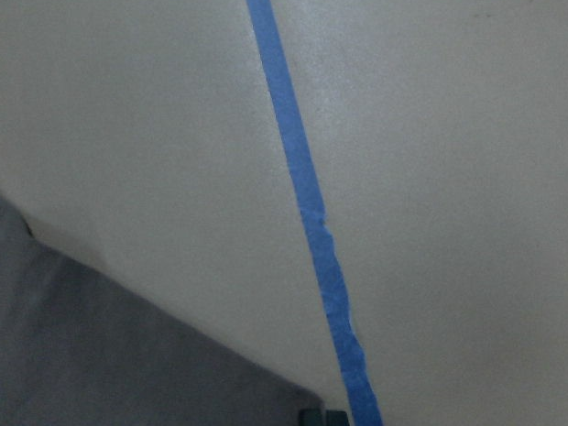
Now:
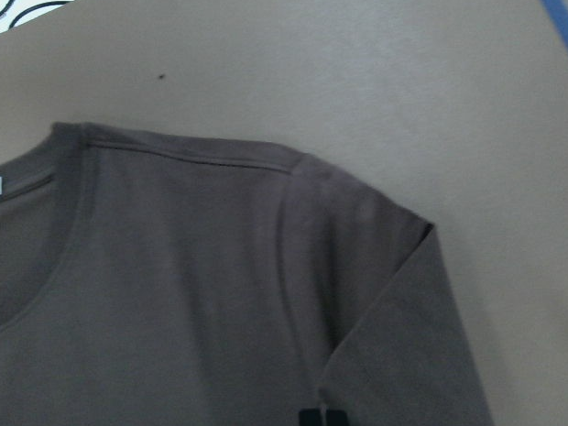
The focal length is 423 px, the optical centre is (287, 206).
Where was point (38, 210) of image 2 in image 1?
out of view
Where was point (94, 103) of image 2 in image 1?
out of view
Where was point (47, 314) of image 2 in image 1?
out of view
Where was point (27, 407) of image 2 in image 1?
out of view
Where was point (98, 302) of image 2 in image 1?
out of view
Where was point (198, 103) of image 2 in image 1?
out of view
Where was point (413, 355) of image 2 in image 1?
out of view
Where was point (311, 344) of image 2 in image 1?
out of view
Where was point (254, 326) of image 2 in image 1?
out of view
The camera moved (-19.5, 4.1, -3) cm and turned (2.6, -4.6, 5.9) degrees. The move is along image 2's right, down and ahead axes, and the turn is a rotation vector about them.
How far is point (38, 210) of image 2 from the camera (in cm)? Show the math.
Same point in image 1: out of view, so can't triangulate
Depth by eye ≈ 28.4 cm
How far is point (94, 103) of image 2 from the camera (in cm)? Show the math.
Same point in image 1: out of view, so can't triangulate
Depth by eye ≈ 29.0 cm
